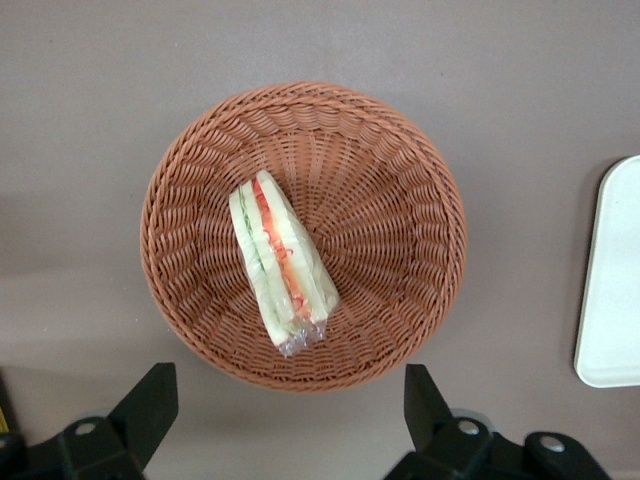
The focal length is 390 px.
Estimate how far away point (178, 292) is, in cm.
37.4
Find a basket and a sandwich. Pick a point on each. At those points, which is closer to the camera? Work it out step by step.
Basket: at (400, 230), depth ≈ 38.3 cm
Sandwich: at (281, 255), depth ≈ 31.0 cm
Comparison: 31.0 < 38.3
Closer to the camera: sandwich
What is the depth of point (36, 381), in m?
0.451
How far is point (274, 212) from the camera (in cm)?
32.6
